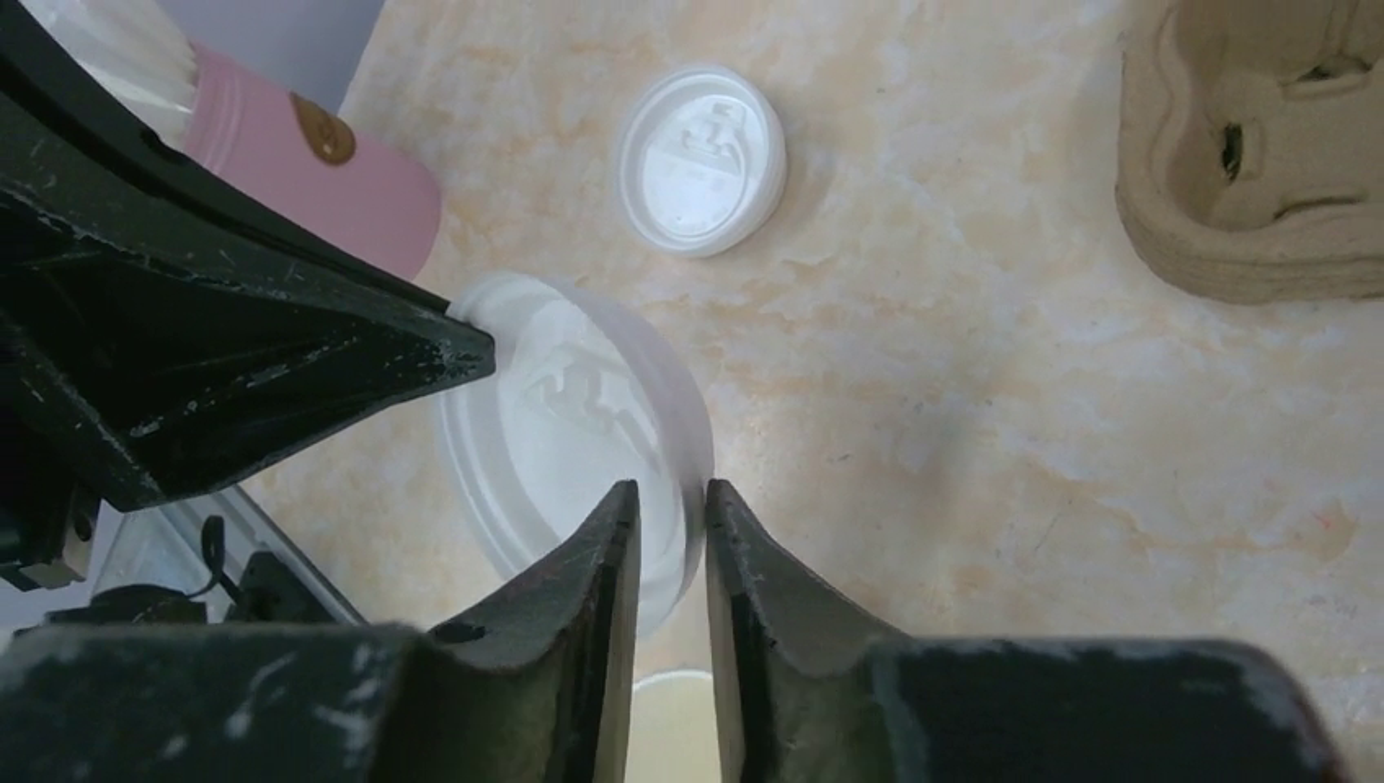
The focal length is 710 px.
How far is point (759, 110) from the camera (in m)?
0.34
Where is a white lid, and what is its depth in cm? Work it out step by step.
Pixel: (699, 154)
Edge pixels: (700, 66), (700, 255)
Span in the image = 255 − 66 = 189 px
Real span ≈ 9.6 cm
Depth = focal length × real span ÷ span in the image = 710 × 9.6 ÷ 189 = 36.1 cm
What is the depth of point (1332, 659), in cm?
22.4
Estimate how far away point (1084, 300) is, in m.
0.28
